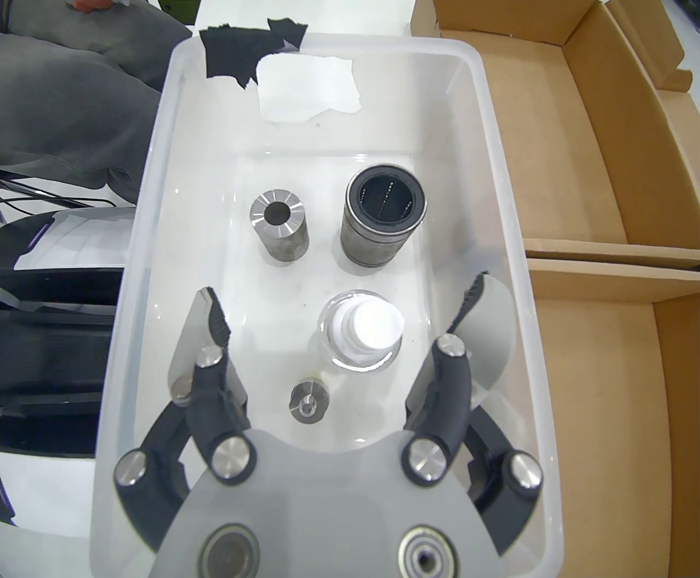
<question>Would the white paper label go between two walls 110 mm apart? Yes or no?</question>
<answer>yes</answer>
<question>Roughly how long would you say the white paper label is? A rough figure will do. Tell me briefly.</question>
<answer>Maybe 72 mm.</answer>
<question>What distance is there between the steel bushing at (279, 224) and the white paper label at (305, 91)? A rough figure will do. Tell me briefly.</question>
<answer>About 102 mm, straight-line.</answer>
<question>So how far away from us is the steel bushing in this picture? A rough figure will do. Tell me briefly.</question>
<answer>The depth is 186 mm.</answer>
